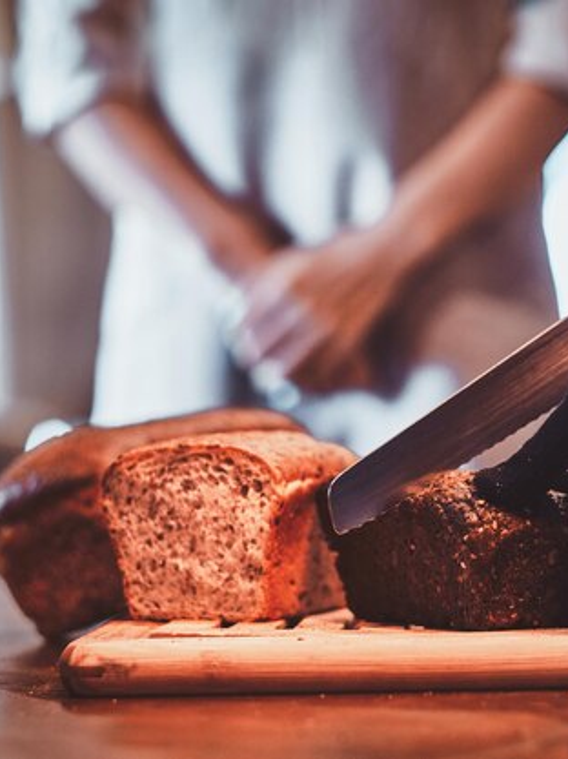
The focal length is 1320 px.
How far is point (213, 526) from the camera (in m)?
0.98
